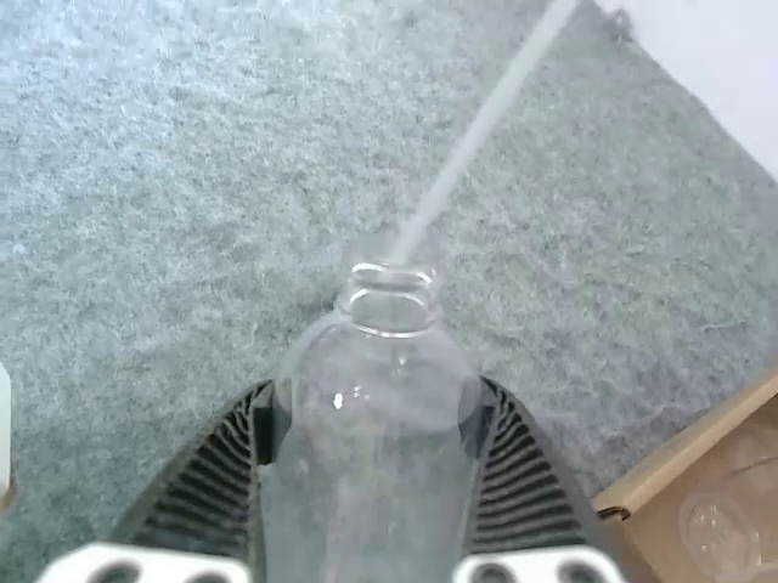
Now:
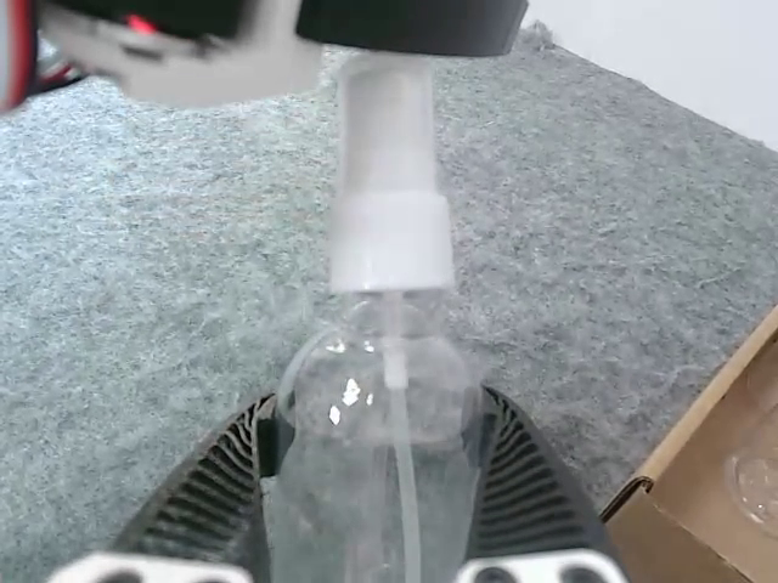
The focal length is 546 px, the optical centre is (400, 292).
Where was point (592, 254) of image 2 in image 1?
[614, 271]
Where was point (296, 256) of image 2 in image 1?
[334, 198]
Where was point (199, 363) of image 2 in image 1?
[224, 285]
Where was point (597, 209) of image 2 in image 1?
[630, 227]
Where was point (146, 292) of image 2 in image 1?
[182, 197]
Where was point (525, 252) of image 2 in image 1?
[554, 252]
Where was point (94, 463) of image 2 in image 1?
[109, 359]
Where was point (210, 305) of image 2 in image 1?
[244, 228]
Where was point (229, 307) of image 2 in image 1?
[261, 235]
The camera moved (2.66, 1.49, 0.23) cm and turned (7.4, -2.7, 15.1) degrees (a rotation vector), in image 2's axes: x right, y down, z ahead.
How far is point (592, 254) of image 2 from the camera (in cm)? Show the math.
Match in image 1: (614, 271)
Lens distortion: small
Without the rotation = (614, 271) rotated by (-7.4, 2.7, -15.1) degrees = (639, 282)
Parallax in x = 639 - 592 = 47 px
Pixels from centre = 639 - 400 = 239 px
Depth = (focal length · move right - pixels from centre · move ahead) / parallax = (546 · 2.66 - 239 · 0.23) / 47 = (1452.36 - 54.97) / 47 = 1397.39 / 47 = 29.7 cm
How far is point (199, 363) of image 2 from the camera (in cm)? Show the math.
Match in image 1: (224, 285)
Lens distortion: small
Without the rotation = (224, 285) rotated by (-7.4, 2.7, -15.1) degrees = (263, 397)
Parallax in x = 263 - 199 = 64 px
Pixels from centre = 263 - 400 = -137 px
Depth = (focal length · move right - pixels from centre · move ahead) / parallax = (546 · 2.66 - (-137) · 0.23) / 64 = (1452.36 - (-31.51)) / 64 = 1483.87 / 64 = 23.2 cm
